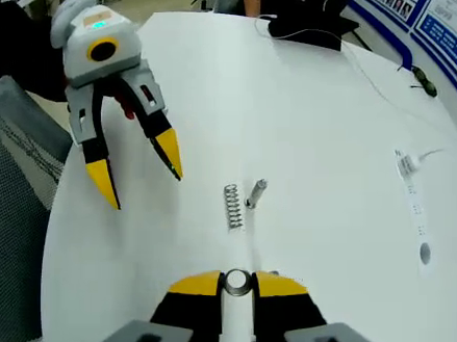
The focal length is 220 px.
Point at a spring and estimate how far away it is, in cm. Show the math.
Position in the image: (231, 198)
Endpoints: (230, 184), (236, 227)
Size in the image = sqrt((236 - 230)^2 + (227 - 184)^2) = 43 px
Real size: about 5.3 cm
Distance from the camera = focal length * real size / size in the image = 220 * 5.3 / 43 = 27.1 cm
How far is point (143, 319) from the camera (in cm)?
17.8
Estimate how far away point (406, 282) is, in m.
0.237
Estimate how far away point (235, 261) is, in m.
0.229
